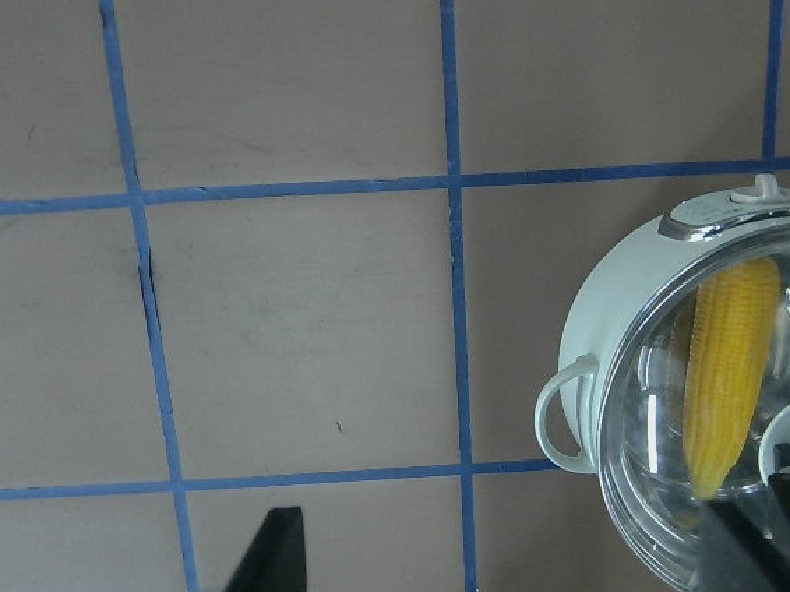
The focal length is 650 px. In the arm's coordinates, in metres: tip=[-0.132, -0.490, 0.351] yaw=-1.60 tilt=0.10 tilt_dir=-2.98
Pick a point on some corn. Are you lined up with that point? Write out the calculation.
Corn: at (739, 299)
Where the gripper would land: (453, 270)
Gap right in the picture ≈ 0.182 m
Gap up in the picture ≈ -0.006 m
Picture right, in the arm's axes = (cos(yaw), sin(yaw)) = (cos(-1.60), sin(-1.60)) = (-0.029, -1.000)
Picture up, in the arm's axes = (-sin(yaw), cos(yaw)) = (1.000, -0.029)
Move = gap right × picture right + gap up × picture up = 0.182 × (-0.029, -1.000) + (-0.006) × (1.000, -0.029) = (-0.011, -0.182) m
Target = tip + move = (-0.132, -0.490) + (-0.011, -0.182) = (-0.143, -0.672) m
Distance to move = √((-0.011)² + (-0.182)²) = 0.182 m
Lined up (within 0.02 m)? 0.182 ≥ 0.02, so no
